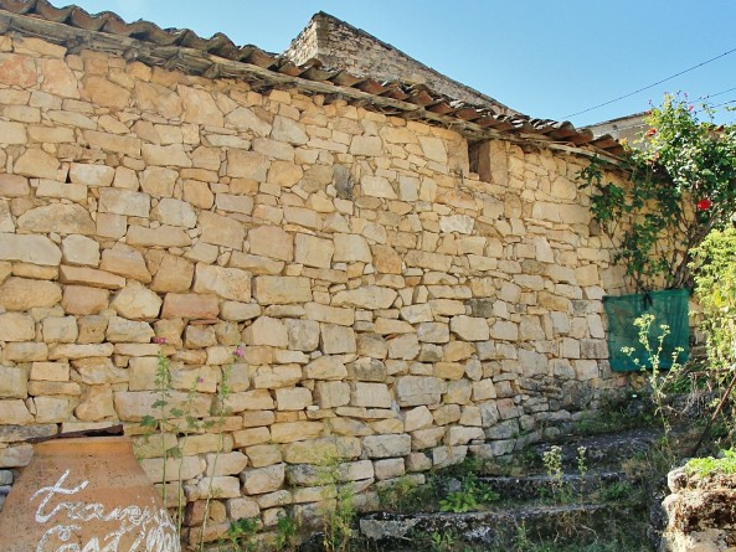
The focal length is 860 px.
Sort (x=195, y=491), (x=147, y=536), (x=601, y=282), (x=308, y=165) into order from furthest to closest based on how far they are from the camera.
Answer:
1. (x=601, y=282)
2. (x=308, y=165)
3. (x=195, y=491)
4. (x=147, y=536)

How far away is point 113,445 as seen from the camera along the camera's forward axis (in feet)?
13.8

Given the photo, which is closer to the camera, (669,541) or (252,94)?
(669,541)

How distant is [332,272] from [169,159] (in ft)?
4.42

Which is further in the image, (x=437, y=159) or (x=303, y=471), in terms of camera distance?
(x=437, y=159)

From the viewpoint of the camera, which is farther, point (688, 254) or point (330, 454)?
point (688, 254)

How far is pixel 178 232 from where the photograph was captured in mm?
5362

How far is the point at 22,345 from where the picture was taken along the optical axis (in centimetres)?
469

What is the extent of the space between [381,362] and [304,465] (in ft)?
3.23

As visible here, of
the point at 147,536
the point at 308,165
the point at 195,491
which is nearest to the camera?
the point at 147,536

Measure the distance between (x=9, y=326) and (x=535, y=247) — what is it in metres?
4.34

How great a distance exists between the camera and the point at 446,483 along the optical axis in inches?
239

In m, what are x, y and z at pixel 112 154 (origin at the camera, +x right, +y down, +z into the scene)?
(-1.54, -0.73, 5.23)

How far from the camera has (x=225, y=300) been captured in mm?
5471

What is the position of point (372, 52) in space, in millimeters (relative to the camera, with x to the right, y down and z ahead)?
(58, -2654, 10445)

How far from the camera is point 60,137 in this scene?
507cm

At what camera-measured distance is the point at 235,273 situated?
218 inches

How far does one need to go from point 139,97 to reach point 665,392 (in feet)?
15.8

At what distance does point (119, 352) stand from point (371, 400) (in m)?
1.82

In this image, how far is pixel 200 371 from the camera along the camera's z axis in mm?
5285

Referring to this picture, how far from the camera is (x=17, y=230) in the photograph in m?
4.81

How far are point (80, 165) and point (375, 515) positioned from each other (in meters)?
2.84

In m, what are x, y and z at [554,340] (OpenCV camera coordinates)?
(1.57, 0.55, 7.26)
